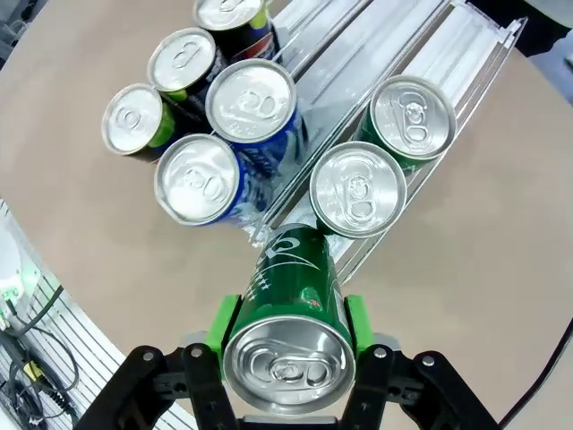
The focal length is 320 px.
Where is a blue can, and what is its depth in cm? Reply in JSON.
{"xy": [252, 111], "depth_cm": 17.1}
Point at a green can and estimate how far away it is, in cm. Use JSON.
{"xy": [289, 365], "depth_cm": 10.2}
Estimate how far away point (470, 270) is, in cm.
29.2
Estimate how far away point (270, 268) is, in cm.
14.1
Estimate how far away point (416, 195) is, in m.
0.30
